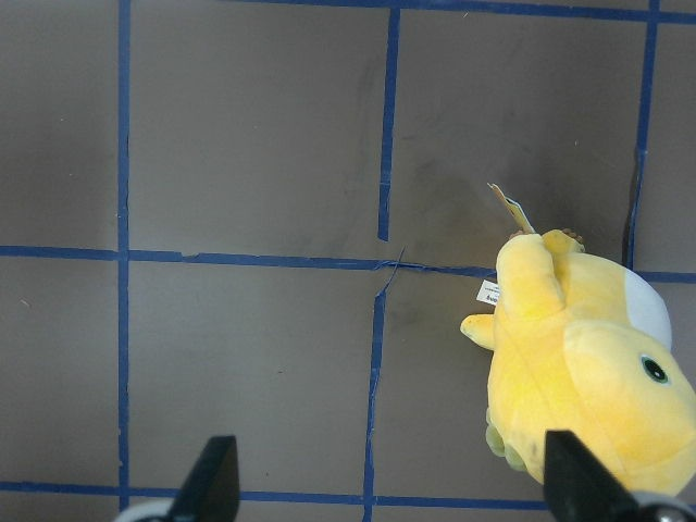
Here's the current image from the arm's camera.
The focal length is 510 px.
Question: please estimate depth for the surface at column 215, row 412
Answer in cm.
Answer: 48.7

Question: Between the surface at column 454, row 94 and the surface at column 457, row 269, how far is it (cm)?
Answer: 16.0

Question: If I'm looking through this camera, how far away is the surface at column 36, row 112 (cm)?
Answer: 45.7

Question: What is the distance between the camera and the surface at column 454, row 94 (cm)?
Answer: 45.7

